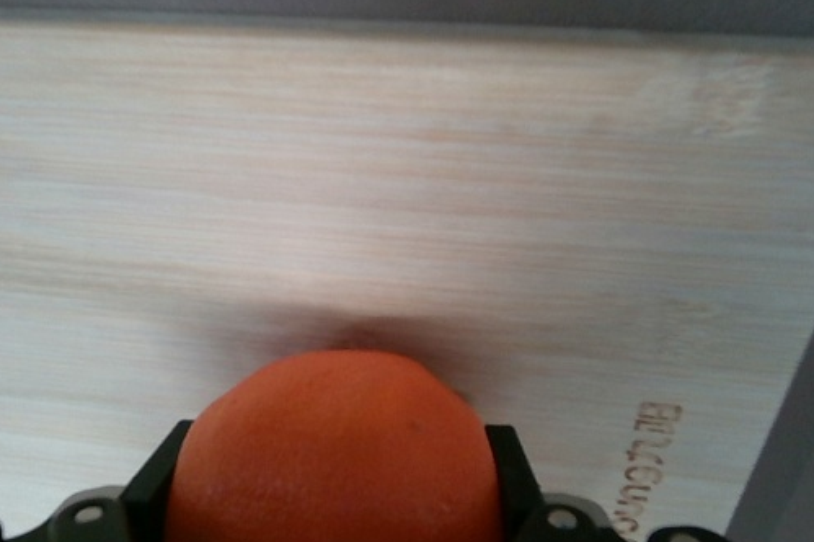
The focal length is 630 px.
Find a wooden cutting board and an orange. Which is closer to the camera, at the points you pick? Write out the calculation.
Wooden cutting board: at (116, 216), depth ~ 14.9 cm
Orange: at (335, 490), depth ~ 11.2 cm
Comparison: 11.2 < 14.9
Closer: orange
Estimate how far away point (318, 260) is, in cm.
14.7
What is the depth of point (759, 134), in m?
0.12
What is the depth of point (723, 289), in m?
0.14
